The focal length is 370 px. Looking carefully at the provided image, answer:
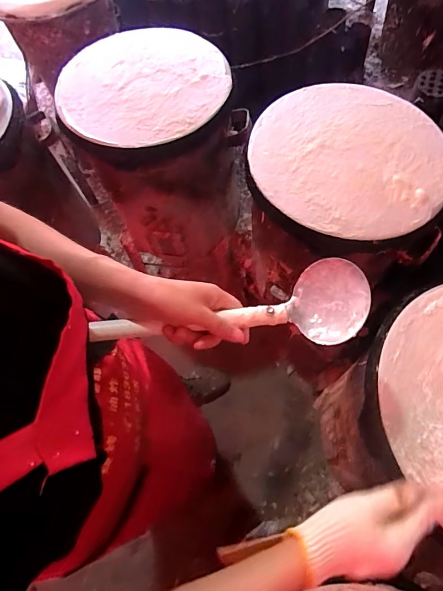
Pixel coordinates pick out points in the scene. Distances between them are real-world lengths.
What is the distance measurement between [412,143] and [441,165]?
0.226ft

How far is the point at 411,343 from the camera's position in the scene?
0.54m

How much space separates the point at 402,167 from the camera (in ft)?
2.12

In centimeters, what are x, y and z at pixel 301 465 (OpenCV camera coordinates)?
(26.2, 54.2, 125.7)

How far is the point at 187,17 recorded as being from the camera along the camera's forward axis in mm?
1255

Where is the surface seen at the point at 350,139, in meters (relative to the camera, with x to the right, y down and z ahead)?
(0.248, -0.298, 0.673)

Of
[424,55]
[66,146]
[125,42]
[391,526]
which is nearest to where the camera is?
[391,526]

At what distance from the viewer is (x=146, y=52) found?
829 mm

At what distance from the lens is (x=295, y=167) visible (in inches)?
25.93

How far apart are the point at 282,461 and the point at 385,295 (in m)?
0.65

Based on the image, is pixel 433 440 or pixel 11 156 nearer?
pixel 433 440

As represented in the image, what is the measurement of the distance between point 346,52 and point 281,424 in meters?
1.48

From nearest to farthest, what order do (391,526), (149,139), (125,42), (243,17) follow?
(391,526), (149,139), (125,42), (243,17)

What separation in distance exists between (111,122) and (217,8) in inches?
31.15

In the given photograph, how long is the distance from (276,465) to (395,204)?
0.98 meters

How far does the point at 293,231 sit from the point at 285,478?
0.91 metres

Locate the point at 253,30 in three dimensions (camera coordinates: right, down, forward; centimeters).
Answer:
(11.0, -92.8, 120.9)

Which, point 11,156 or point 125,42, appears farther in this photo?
point 125,42

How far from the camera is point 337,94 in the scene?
0.73m

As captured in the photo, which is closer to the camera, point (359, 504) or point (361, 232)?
point (359, 504)

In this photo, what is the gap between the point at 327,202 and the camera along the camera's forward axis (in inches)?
24.61

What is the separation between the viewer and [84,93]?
79.4 cm

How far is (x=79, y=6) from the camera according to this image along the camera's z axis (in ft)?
3.06
